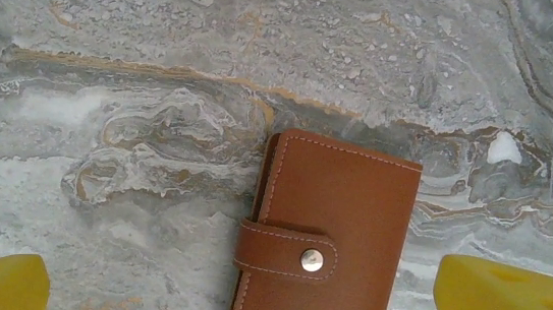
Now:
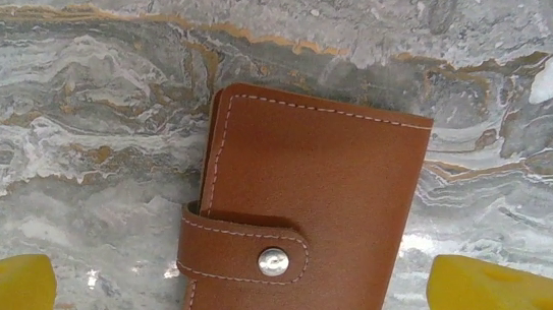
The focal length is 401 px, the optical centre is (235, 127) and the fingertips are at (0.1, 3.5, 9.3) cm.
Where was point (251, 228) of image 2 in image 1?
[296, 233]
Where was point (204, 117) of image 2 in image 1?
[259, 154]
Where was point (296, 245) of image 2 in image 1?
[329, 248]
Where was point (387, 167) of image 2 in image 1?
[392, 197]
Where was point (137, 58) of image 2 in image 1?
[217, 107]
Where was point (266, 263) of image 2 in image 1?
[306, 261]
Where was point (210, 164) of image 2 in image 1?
[268, 185]
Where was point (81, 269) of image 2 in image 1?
[152, 269]
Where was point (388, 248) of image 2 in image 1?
[392, 260]
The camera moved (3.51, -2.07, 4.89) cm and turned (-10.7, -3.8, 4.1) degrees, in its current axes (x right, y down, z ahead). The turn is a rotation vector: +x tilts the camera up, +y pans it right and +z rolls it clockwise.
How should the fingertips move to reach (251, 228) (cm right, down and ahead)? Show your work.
Same point in image 1: (296, 233)
Lens distortion: small
With the camera's turn undone = (296, 233) rotated by (10.7, 3.8, -4.1) degrees = (326, 151)
Parallax in y = 151 - 228 = -77 px
Pixels from centre = 151 - 127 = 24 px
Depth = (focal length * move down - pixels from centre * move ahead) / parallax = (401 * (-2.07) - 24 * 4.89) / (-77) = (-830.07 - 117.36) / (-77) = -947.43 / (-77) = 12.3 cm
Right of the camera = (x - centre x) * depth / focal length = (251 - 235) * 12.3 / 401 = 0.5 cm
Down from the camera = (y - centre y) * depth / focal length = (228 - 127) * 12.3 / 401 = 3.1 cm
From the fingertips = (right, down, depth) - fingertips = (0.5, 3.1, 12.3) - (0.1, 3.5, 9.3) = (0.4, -0.4, 3.0) cm
Would closing now pinch that exact spot? no
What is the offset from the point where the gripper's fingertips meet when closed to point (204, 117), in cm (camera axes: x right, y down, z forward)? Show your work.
Same point in image 1: (259, 154)
Lens distortion: small
With the camera's turn undone = (259, 154) rotated by (10.7, 3.8, -4.1) degrees = (285, 76)
Parallax in x = 285 - 204 = 81 px
Pixels from centre = 285 - 235 = 50 px
Depth = (focal length * move right - pixels from centre * move ahead) / parallax = (401 * 3.51 - 50 * 4.89) / 81 = (1407.51 - 244.5) / 81 = 1163.01 / 81 = 14.4 cm
Right of the camera = (x - centre x) * depth / focal length = (204 - 235) * 14.4 / 401 = -1.1 cm
Down from the camera = (y - centre y) * depth / focal length = (117 - 127) * 14.4 / 401 = -0.4 cm
From the fingertips = (right, down, depth) - fingertips = (-1.1, -0.4, 14.4) - (0.1, 3.5, 9.3) = (-1.2, -3.9, 5.1) cm
Would closing now pinch that exact spot? no
